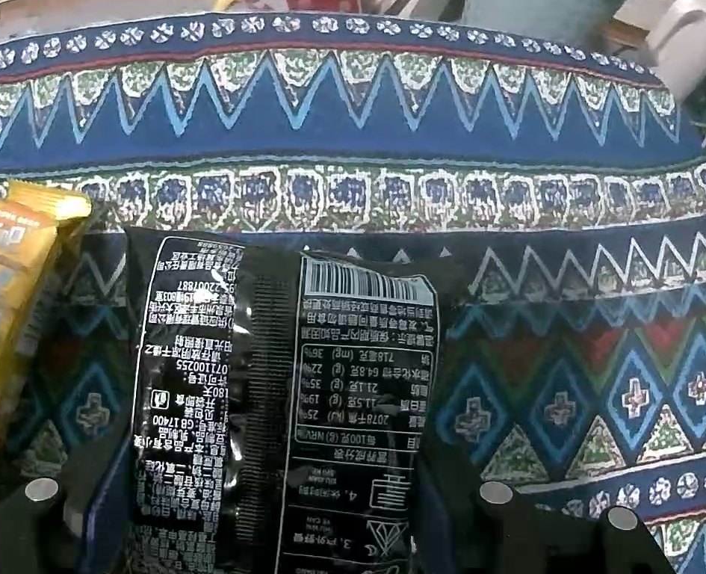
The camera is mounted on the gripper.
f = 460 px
Prompt: Need the farther of point (15, 16) and point (259, 151) from the camera.
Response: point (15, 16)

Prompt: Is point (303, 457) nearer to the point the photo was taken from than point (338, 244)? (Y/N)
Response: Y

Prompt: Find the distance between point (137, 101) and the camera. In metres, please.
Response: roughly 0.168 m

Prompt: Depth estimate for point (413, 215), please. In metres, please.
Response: roughly 0.180 m

Prompt: camera to point (325, 86) distance pls
In metres, please.
Response: roughly 0.176 m

